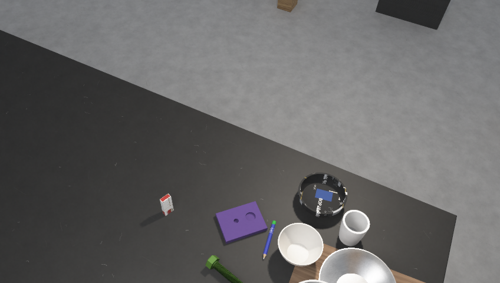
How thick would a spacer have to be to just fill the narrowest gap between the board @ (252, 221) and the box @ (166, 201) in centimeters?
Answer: 9
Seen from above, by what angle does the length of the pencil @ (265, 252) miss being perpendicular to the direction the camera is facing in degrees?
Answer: 74
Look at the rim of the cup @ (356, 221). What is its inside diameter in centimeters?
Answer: 5
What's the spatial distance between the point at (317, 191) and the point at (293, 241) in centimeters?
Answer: 14
